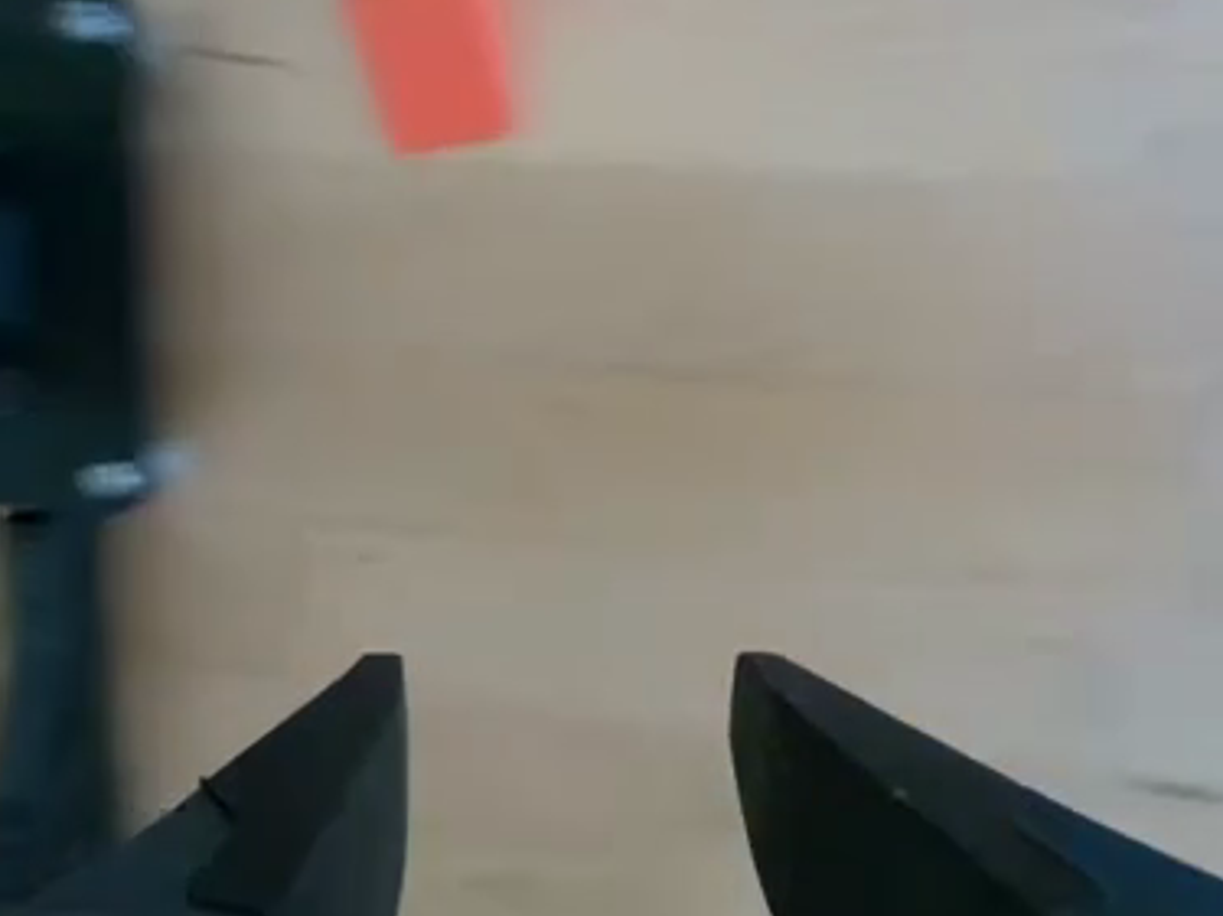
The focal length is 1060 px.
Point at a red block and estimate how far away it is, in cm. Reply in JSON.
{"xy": [428, 30], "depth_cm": 24.0}
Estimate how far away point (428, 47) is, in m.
0.242
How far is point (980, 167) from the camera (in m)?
0.229
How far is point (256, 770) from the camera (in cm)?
7.8
